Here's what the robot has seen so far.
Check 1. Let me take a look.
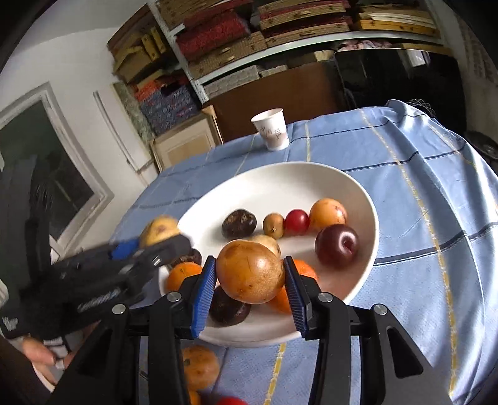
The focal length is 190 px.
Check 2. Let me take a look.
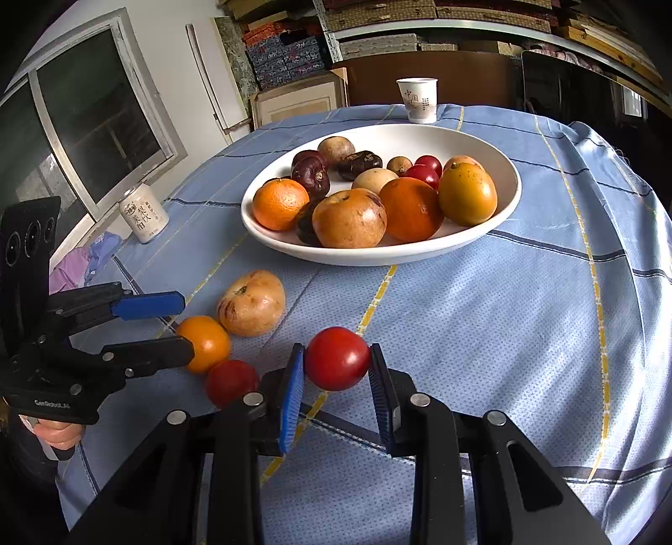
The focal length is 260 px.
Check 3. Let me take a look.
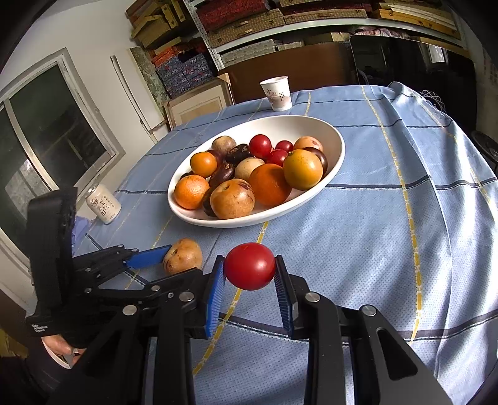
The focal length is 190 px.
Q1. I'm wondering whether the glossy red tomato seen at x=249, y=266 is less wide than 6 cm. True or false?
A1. true

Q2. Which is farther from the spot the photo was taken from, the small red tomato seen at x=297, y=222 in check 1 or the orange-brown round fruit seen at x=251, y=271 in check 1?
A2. the small red tomato

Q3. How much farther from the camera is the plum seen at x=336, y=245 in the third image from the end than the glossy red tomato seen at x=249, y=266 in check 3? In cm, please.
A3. 3.8 cm

